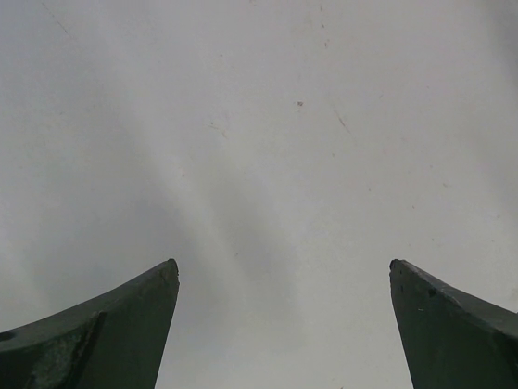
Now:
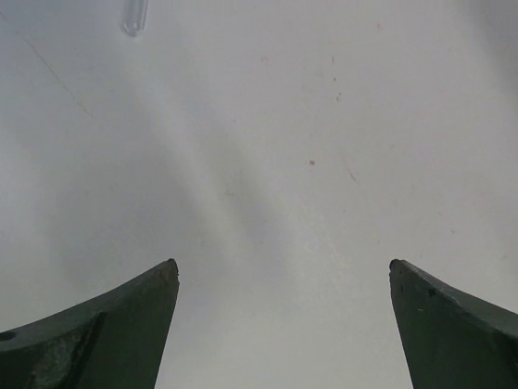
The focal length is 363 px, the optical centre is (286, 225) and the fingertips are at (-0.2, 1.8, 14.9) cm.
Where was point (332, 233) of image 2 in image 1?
[321, 178]
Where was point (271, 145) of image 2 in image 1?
[259, 83]
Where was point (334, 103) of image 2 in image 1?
[323, 49]
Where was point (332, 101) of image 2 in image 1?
[320, 47]
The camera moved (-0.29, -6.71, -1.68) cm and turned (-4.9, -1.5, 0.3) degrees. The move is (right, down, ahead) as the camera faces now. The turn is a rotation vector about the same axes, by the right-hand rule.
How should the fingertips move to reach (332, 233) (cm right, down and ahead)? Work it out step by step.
Same point in image 1: (321, 178)
Lens distortion: small
Without the rotation = (321, 178) rotated by (4.9, 1.5, -0.3) degrees = (331, 146)
Parallax in y = 146 − 233 = -87 px
Pixels from centre = 146 − 225 = -79 px
Depth = (focal length × move down − pixels from centre × move ahead) / parallax = (363 × (-6.71) − (-79) × (-1.68)) / (-87) = (-2435.73 − 132.72) / (-87) = -2568.45 / (-87) = 29.5 cm
Right of the camera = (x − centre x) × depth / focal length = (332 − 286) × 29.5 / 363 = 3.7 cm
Down from the camera = (y − centre y) × depth / focal length = (233 − 225) × 29.5 / 363 = 0.7 cm
From the fingertips = (right, down, depth) − fingertips = (3.7, 0.7, 29.5) − (-0.2, 1.8, 14.9) = (3.9, -1.1, 14.6) cm
Is that point where the fingertips would close? no
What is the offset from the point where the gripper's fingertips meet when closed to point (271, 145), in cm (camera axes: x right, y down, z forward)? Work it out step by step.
Same point in image 1: (259, 83)
Lens distortion: small
Without the rotation = (259, 83) rotated by (4.9, 1.5, -0.3) degrees = (267, 46)
Parallax in y = 46 − 145 = -99 px
Pixels from centre = 46 − 225 = -179 px
Depth = (focal length × move down − pixels from centre × move ahead) / parallax = (363 × (-6.71) − (-179) × (-1.68)) / (-99) = (-2435.73 − 300.72) / (-99) = -2736.45 / (-99) = 27.6 cm
Right of the camera = (x − centre x) × depth / focal length = (271 − 286) × 27.6 / 363 = -1.1 cm
Down from the camera = (y − centre y) × depth / focal length = (145 − 225) × 27.6 / 363 = -6.1 cm
From the fingertips = (right, down, depth) − fingertips = (-1.1, -6.1, 27.6) − (-0.2, 1.8, 14.9) = (-0.9, -7.9, 12.7) cm
Is that point where the fingertips would close? no
